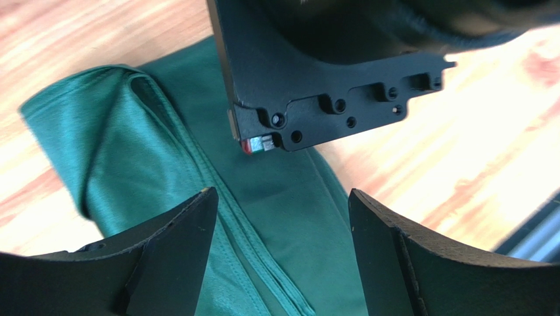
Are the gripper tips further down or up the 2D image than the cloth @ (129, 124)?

down

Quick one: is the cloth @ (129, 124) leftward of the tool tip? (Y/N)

Y

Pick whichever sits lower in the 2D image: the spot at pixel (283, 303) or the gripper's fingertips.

the spot at pixel (283, 303)

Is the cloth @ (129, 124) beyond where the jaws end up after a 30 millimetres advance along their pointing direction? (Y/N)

Y

